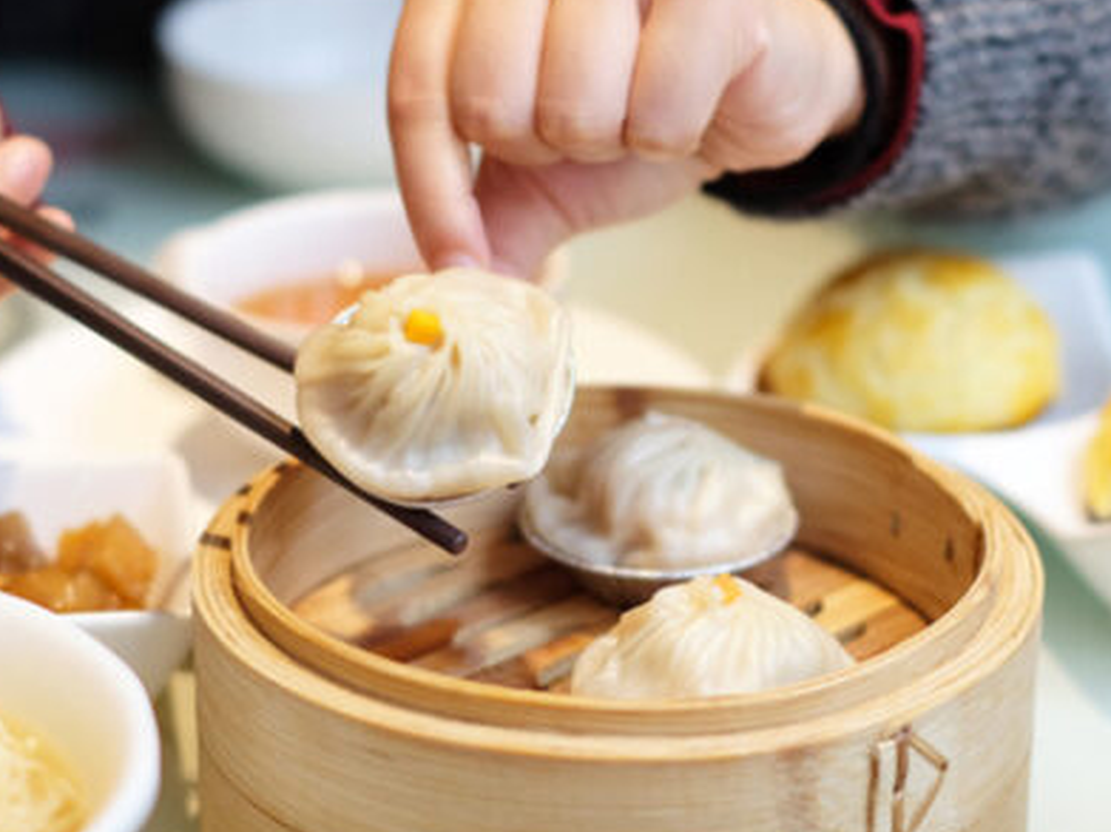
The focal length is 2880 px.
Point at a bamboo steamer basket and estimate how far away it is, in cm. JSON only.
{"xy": [529, 773], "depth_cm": 53.1}
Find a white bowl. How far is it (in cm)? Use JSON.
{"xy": [44, 512], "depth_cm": 68.8}
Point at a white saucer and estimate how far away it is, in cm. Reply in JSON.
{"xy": [157, 413], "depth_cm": 77.2}
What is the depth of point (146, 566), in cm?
65.8
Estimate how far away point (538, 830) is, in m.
0.536
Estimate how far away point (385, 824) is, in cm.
54.8
